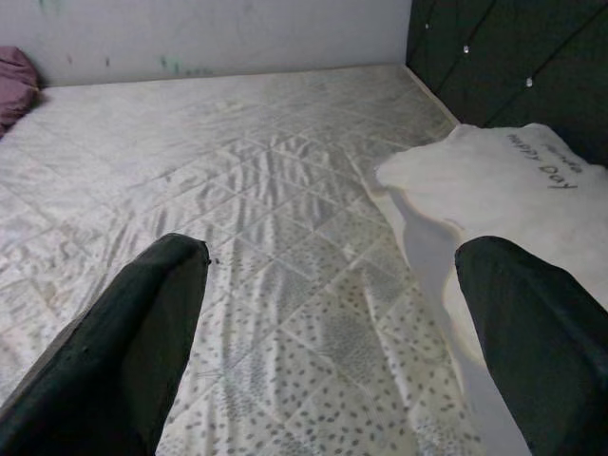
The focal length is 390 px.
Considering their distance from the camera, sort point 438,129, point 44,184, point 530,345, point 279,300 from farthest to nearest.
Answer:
point 438,129
point 44,184
point 279,300
point 530,345

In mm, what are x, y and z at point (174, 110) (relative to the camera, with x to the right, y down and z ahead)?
(-375, -332, 1123)

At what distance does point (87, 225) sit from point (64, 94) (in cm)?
75.2

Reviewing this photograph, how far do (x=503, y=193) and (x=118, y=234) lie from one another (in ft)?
2.093

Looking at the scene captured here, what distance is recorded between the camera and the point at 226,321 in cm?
55.5

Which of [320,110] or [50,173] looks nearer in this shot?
[50,173]

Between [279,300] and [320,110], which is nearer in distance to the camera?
[279,300]

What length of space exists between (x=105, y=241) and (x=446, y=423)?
2.005 ft

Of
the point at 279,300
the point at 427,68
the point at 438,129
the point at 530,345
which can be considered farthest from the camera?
the point at 427,68

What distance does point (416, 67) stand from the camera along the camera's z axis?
1.231 m

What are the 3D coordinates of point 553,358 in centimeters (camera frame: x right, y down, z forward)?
(4.3, 2.3, 6.8)

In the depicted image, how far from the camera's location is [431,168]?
603mm

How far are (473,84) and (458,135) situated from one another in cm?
34.6

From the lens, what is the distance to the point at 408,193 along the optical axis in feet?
1.968

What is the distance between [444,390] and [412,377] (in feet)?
0.127

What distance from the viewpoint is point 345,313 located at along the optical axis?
563 mm

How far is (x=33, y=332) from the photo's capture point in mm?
557

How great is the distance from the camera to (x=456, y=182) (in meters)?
0.548

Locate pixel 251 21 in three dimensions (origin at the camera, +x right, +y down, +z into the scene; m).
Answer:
(-0.170, -0.657, 1.248)

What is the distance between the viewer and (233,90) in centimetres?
122.0

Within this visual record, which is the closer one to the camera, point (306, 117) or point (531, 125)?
point (531, 125)

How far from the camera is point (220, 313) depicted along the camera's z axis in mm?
566

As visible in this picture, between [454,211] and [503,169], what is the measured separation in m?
0.096
